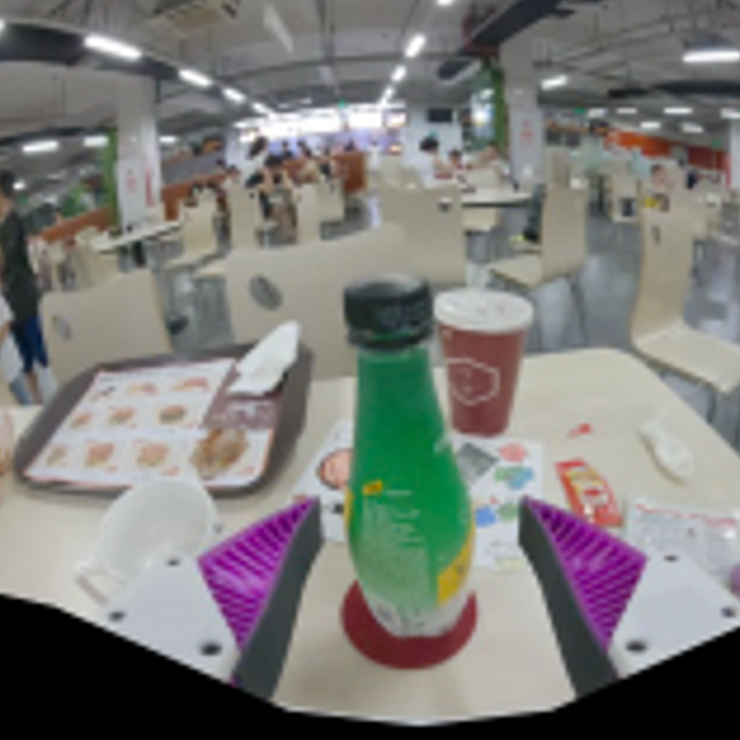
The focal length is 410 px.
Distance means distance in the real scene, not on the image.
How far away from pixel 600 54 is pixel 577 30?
2.424 ft

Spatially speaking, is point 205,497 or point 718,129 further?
point 718,129

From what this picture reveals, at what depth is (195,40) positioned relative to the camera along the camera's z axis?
147.58 inches

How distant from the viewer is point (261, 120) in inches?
257.31

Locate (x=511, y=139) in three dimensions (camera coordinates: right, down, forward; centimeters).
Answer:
(213.0, -363.6, 545.9)

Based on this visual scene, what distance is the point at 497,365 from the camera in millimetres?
344

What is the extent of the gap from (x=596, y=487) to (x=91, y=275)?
250.9cm

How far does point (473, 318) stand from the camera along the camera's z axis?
1.118 ft

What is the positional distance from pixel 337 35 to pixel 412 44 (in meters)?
1.170

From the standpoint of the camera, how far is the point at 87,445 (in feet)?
1.368

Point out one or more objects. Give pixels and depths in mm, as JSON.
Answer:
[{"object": "red paper cup", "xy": [483, 355], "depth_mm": 341}, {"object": "red round disc", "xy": [407, 652], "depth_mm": 210}, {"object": "pale table", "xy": [600, 417], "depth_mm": 388}, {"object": "tray", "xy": [153, 426], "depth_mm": 444}, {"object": "green plastic bottle", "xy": [402, 487], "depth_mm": 132}]

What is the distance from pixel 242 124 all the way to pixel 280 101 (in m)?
0.834

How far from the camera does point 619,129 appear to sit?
548.3 centimetres

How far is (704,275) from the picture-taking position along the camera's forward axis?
293.3 cm

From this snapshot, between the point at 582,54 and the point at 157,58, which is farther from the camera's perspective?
the point at 582,54

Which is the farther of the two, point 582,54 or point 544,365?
point 582,54

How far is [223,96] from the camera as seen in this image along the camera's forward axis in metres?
5.638

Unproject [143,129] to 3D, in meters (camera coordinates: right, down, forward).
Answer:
(-3.631, -3.556, 4.749)
